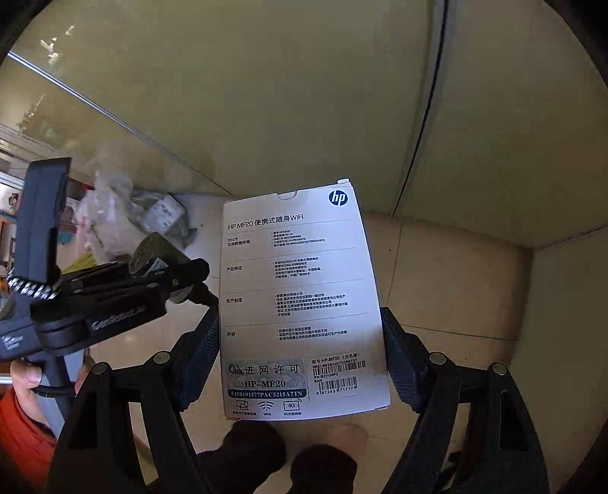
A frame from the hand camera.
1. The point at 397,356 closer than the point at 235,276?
Yep
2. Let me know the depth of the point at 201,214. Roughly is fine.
59 centimeters
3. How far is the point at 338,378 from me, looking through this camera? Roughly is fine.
9 centimeters
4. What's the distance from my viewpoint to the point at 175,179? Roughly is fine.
36 centimeters
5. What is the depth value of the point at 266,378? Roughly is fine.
9 centimeters
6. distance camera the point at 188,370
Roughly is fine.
7 centimeters
